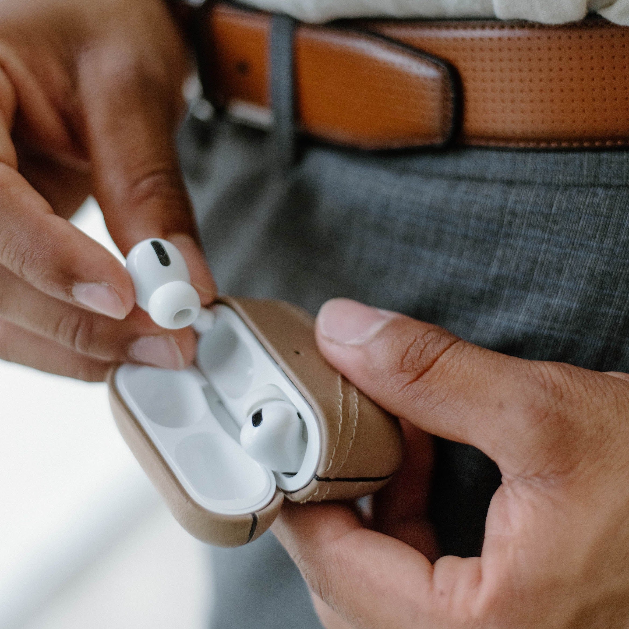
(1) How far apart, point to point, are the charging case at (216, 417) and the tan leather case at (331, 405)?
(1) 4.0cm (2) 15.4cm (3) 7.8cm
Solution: (1)
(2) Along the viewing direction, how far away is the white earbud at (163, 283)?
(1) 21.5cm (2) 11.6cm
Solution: (1)
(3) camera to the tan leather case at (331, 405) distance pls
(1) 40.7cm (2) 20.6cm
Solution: (2)
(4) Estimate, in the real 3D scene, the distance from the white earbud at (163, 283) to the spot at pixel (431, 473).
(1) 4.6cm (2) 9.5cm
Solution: (2)
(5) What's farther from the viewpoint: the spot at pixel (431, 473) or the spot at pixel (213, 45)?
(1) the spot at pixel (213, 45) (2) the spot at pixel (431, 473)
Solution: (1)
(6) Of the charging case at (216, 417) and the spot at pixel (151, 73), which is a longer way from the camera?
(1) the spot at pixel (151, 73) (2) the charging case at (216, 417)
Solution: (1)
